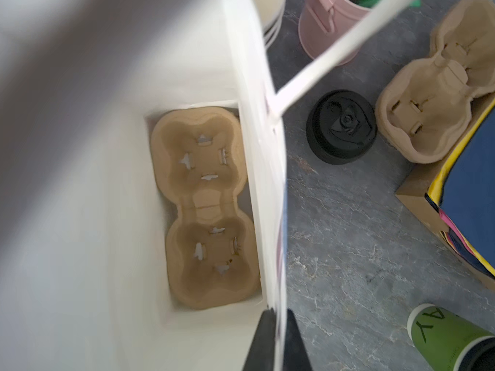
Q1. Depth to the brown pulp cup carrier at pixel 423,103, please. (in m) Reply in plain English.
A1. Looking through the camera, the brown pulp cup carrier at pixel 423,103 is about 0.332m away.

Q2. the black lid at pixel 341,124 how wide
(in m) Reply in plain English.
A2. The real width of the black lid at pixel 341,124 is roughly 0.083m.

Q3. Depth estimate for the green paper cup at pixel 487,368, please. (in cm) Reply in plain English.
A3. The distance from the camera to the green paper cup at pixel 487,368 is 24.2cm.

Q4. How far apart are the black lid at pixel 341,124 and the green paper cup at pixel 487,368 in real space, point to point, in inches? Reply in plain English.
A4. The actual distance between the black lid at pixel 341,124 and the green paper cup at pixel 487,368 is close to 10.9in.

